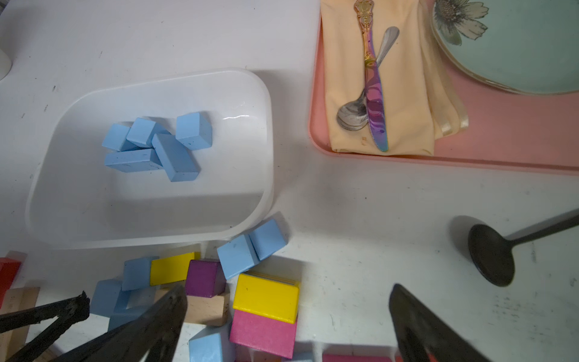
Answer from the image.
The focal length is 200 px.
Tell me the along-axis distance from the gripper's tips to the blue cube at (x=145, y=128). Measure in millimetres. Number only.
183

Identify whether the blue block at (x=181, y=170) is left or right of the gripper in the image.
left

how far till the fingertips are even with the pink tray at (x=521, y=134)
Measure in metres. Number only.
0.16

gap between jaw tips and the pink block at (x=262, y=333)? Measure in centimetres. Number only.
12

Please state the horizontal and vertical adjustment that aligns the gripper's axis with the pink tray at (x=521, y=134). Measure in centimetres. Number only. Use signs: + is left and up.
[-25, 3]

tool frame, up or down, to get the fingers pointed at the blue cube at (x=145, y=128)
up

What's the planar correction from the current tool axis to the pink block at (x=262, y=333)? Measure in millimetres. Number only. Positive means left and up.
[24, -112]

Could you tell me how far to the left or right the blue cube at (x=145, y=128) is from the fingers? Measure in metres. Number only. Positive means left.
0.17

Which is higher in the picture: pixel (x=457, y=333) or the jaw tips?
the jaw tips

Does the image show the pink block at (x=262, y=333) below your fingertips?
yes

